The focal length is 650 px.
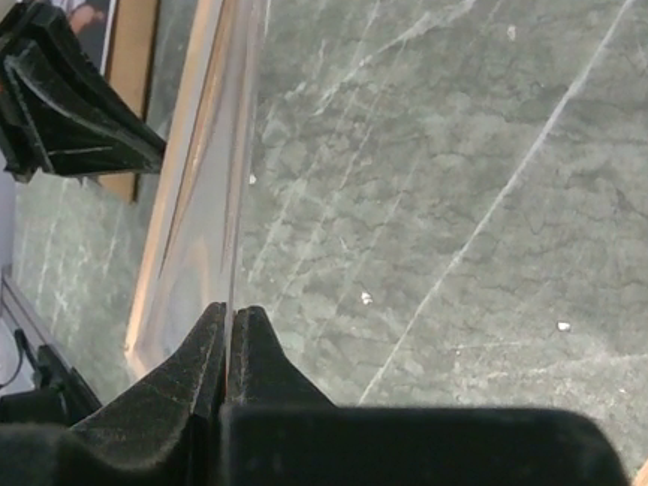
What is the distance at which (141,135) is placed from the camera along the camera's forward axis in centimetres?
41.5

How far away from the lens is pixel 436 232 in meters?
0.28

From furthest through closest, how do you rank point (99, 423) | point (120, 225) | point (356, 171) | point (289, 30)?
point (120, 225) > point (289, 30) > point (356, 171) > point (99, 423)

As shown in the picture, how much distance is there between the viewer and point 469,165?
0.862 feet

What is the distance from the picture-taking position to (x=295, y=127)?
346 millimetres

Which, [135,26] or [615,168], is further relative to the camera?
[135,26]

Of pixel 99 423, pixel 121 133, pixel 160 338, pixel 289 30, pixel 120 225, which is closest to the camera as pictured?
pixel 99 423

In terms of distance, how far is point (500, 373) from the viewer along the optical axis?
0.26 metres

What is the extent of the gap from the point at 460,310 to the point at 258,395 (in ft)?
0.63

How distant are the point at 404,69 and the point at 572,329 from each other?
5.07 inches

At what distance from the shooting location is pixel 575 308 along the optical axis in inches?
9.12

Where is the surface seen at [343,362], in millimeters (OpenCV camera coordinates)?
(9, 59, 323)

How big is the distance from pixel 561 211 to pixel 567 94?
40 millimetres

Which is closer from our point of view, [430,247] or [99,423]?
[99,423]

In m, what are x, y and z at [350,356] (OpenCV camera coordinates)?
(0.012, 0.055, 0.319)

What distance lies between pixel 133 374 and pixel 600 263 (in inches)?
15.65

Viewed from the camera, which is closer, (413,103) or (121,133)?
(413,103)

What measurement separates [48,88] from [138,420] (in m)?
0.34

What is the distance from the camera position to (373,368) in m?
0.31

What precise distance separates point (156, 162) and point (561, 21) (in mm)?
274

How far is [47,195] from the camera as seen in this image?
26.73 inches

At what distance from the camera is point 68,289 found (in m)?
0.64

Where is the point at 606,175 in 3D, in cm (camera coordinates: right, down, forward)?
(9.2, -2.2, 22.2)
